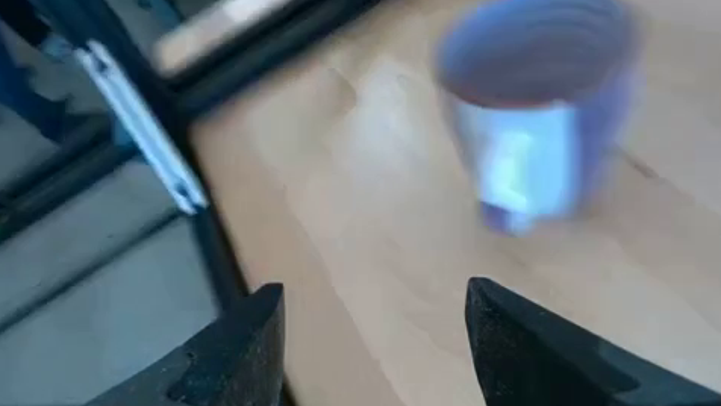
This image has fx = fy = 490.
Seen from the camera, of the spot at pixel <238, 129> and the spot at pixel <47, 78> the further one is the spot at pixel <47, 78>.
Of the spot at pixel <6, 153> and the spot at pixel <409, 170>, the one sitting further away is the spot at pixel <6, 153>.
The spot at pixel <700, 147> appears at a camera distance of 0.286m.
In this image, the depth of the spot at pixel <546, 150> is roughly 0.220m.
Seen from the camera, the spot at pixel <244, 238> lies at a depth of 0.357m.
